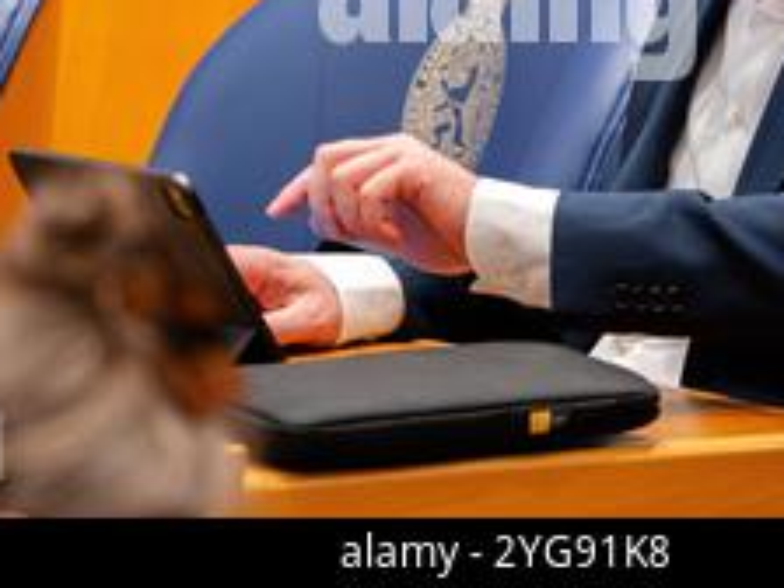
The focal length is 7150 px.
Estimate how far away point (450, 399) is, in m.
3.545
